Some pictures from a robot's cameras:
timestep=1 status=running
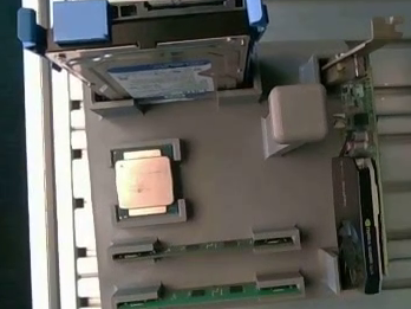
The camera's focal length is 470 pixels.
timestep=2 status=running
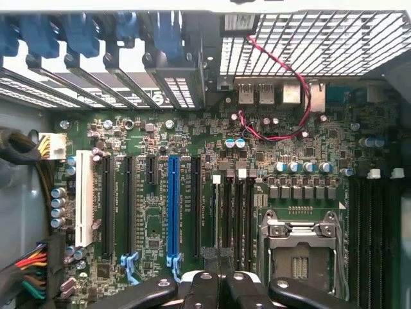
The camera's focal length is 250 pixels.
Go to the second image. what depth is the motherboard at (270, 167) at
roughly 0.234m
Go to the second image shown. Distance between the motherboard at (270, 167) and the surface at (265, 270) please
roughly 0.094m
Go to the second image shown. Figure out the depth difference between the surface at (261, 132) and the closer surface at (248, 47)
roughly 0.085m
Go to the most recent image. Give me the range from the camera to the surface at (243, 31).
roughly 0.105m
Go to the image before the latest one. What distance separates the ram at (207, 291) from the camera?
roughly 0.359m
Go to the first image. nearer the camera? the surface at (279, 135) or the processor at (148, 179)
the surface at (279, 135)
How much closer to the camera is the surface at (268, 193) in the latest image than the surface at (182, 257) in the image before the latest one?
0.138m
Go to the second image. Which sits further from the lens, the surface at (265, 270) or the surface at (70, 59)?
the surface at (265, 270)
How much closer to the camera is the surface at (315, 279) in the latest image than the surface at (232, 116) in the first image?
0.147m
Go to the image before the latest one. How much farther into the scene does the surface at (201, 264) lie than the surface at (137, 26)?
roughly 0.139m
